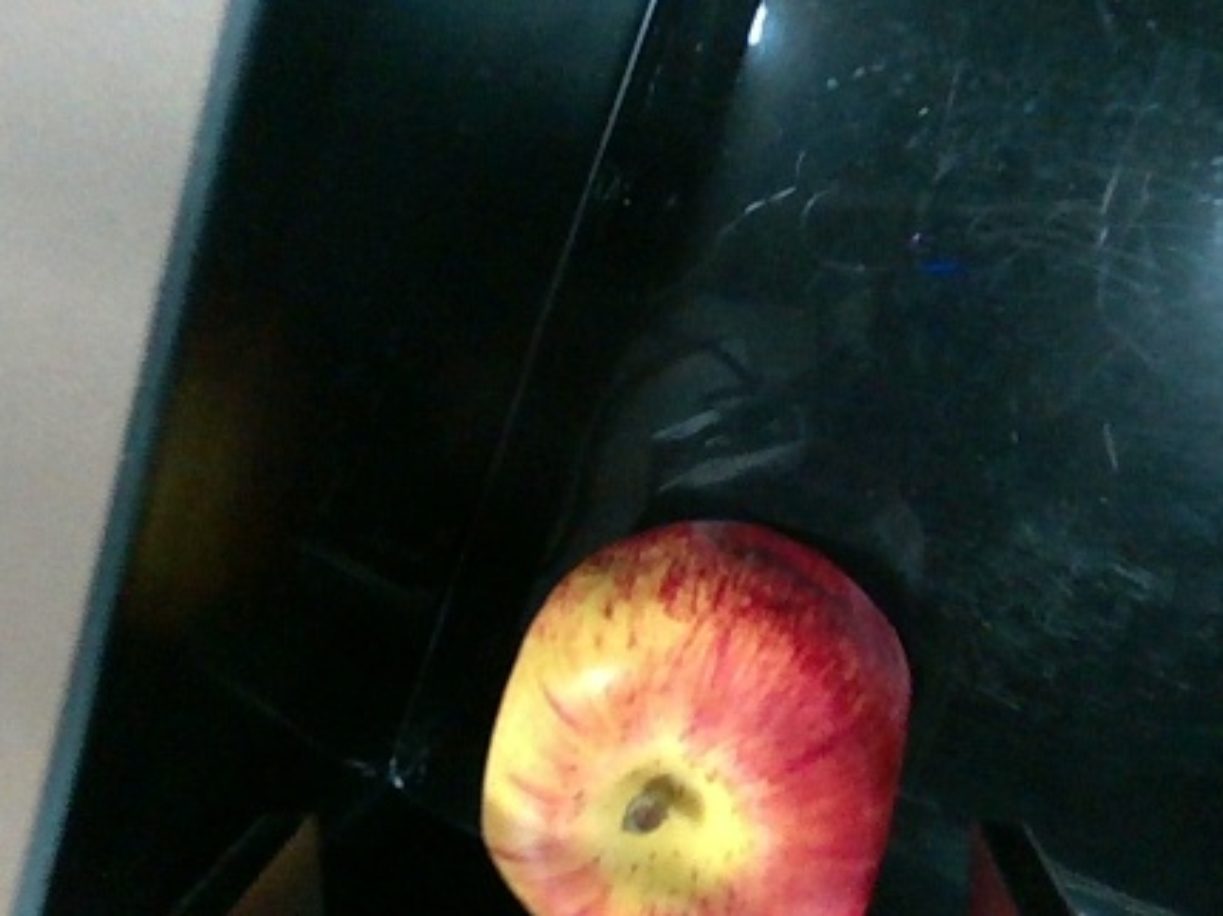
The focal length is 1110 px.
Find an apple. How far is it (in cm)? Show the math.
Location: (701, 718)
Edge pixels: (500, 714), (891, 801)
Apparent size = √((891 - 500)² + (801 - 714)²) = 401 px
Physical size ≈ 5.8 cm
Distance = focal length × physical size / apparent size = 1110 × 5.8 / 401 = 16.1 cm
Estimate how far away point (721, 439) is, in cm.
20.7
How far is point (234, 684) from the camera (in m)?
0.162
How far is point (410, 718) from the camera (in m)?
0.234
